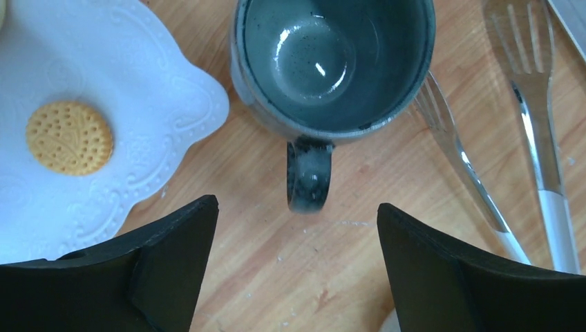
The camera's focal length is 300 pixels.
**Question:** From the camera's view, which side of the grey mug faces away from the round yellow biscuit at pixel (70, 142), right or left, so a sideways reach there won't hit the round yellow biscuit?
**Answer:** right

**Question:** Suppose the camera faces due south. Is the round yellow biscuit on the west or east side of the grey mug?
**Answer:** east

